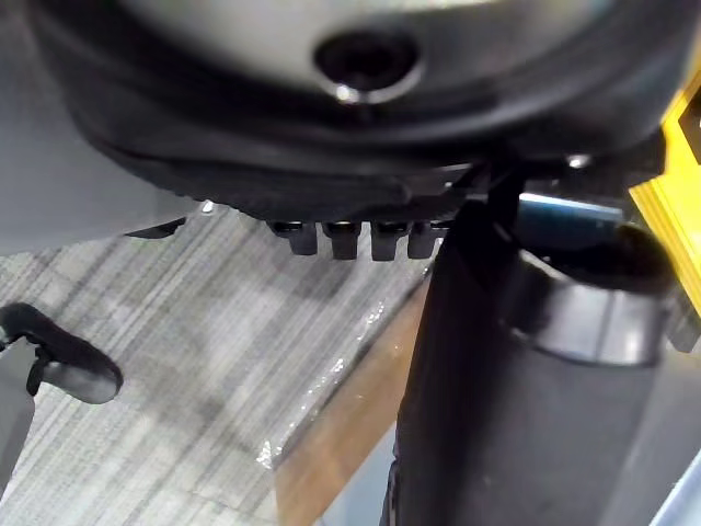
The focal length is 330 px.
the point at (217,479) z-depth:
25 in
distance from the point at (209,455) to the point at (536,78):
30 in
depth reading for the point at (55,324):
20 in
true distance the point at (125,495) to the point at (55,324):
14 in
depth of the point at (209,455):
25 in
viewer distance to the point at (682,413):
2 in
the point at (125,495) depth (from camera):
23 in
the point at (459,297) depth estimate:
2 in
